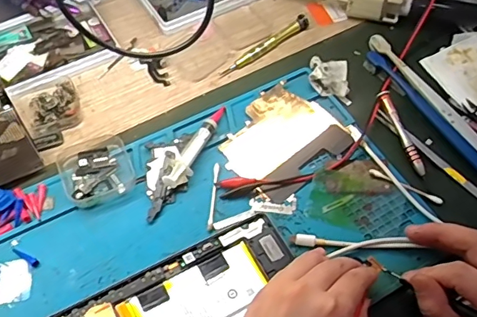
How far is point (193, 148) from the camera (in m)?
0.46
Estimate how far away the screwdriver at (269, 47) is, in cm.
54.5
